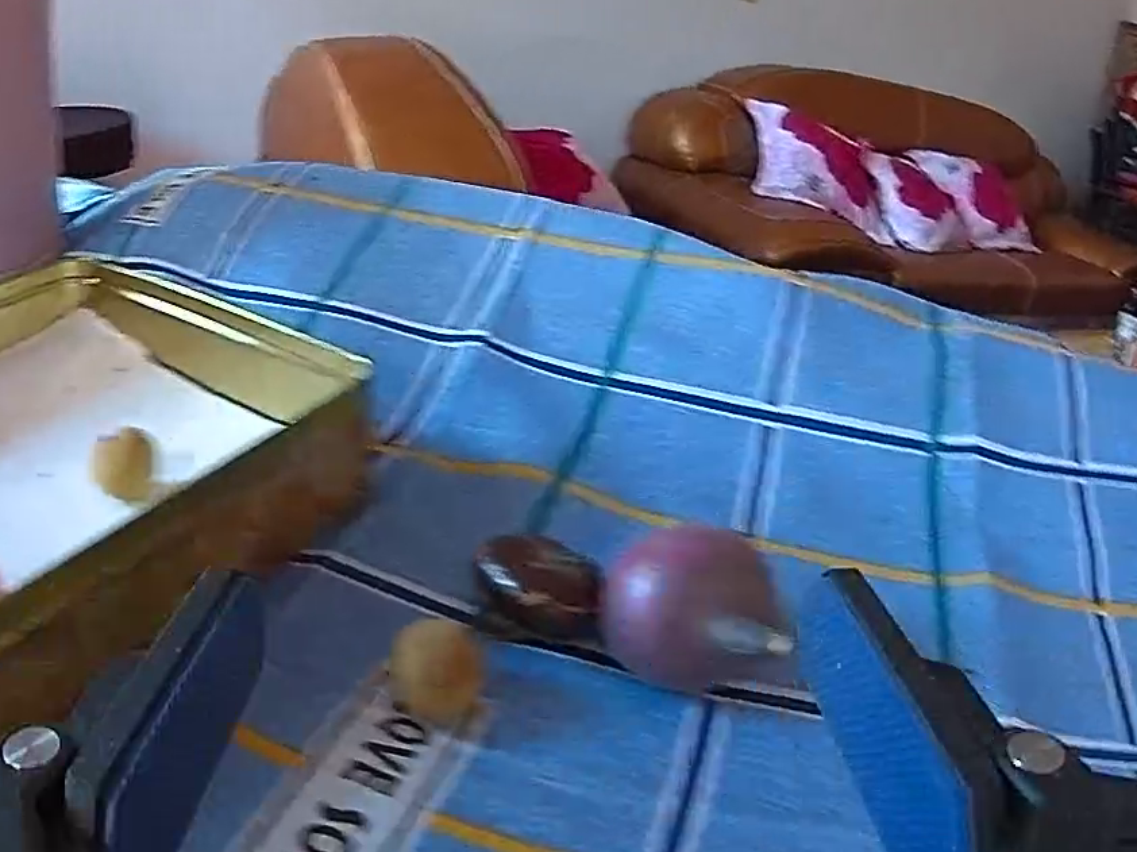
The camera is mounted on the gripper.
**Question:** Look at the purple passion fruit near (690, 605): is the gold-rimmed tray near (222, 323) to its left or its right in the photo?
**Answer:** left

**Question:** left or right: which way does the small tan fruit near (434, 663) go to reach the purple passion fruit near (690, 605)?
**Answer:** right

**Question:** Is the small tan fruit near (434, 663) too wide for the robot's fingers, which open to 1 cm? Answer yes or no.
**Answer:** yes

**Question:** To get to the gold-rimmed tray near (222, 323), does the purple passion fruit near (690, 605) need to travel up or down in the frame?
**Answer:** up

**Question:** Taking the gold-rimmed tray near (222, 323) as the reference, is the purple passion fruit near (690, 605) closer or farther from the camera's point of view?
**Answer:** closer

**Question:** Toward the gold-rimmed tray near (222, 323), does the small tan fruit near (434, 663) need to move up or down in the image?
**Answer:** up

